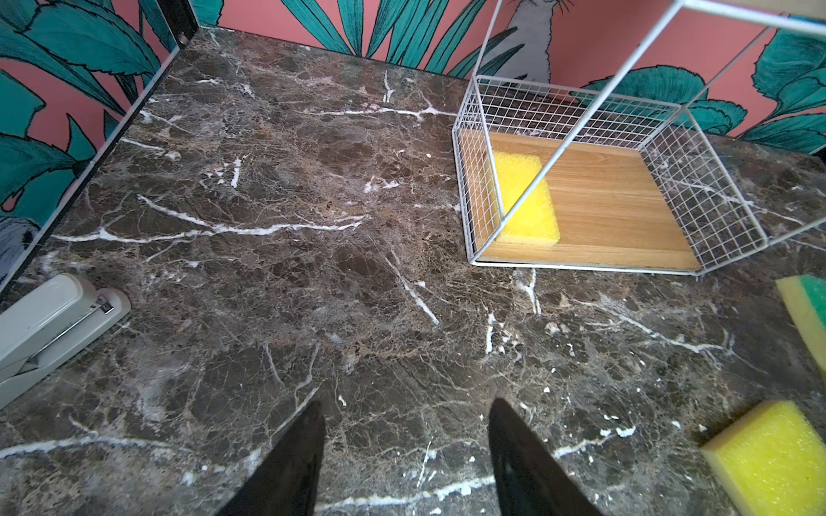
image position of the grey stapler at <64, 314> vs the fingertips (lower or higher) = higher
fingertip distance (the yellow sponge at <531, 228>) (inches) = 10.8
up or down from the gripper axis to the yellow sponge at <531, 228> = down
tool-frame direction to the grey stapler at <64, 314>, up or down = down
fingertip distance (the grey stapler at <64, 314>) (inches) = 10.5
